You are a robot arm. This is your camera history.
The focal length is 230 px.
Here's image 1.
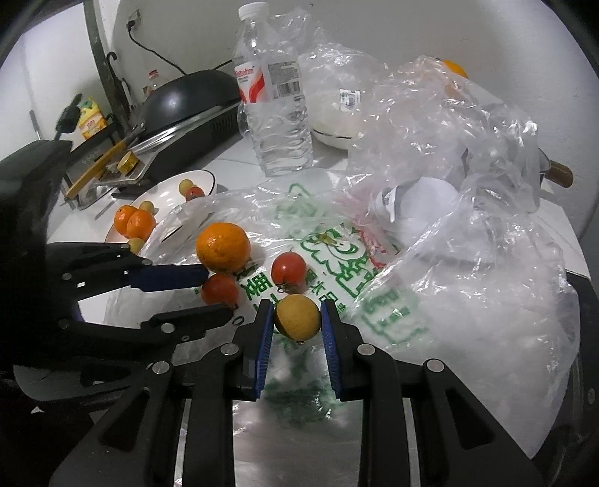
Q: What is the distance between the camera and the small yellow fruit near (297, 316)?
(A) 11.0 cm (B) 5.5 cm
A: A
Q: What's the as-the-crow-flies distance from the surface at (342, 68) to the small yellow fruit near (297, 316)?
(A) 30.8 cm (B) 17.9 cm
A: A
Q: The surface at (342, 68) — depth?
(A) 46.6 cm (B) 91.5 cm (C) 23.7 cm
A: C
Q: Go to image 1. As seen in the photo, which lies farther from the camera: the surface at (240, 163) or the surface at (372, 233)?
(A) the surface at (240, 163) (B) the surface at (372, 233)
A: A
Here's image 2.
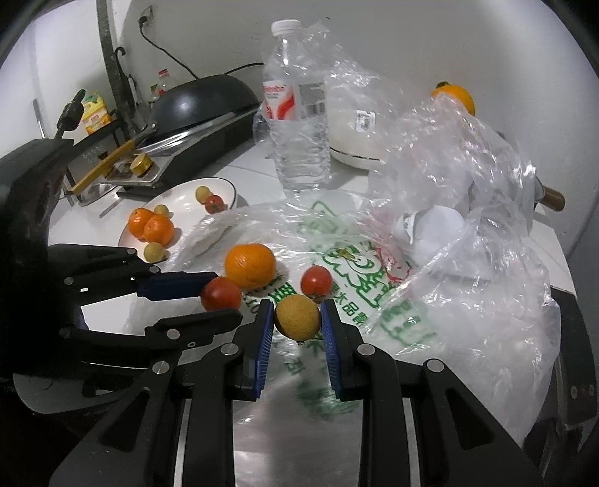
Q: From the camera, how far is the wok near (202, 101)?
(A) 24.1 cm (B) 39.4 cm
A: B
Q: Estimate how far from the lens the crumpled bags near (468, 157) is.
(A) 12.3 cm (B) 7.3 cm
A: A
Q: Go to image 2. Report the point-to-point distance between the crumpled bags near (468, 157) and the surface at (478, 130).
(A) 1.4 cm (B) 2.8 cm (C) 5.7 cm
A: B
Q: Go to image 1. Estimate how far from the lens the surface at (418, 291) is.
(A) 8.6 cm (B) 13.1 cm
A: B
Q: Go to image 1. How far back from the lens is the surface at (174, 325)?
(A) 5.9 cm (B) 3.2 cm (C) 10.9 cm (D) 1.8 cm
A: C
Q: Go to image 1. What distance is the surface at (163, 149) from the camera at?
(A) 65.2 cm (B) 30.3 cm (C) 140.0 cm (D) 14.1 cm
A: B
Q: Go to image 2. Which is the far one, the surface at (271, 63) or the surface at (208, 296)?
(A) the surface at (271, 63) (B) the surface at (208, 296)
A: A
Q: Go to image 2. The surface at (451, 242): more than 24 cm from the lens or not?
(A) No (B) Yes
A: A
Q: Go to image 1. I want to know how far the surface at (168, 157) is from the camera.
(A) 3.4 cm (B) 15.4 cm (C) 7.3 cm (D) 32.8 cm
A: D
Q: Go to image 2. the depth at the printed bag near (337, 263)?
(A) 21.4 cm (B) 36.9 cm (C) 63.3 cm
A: A
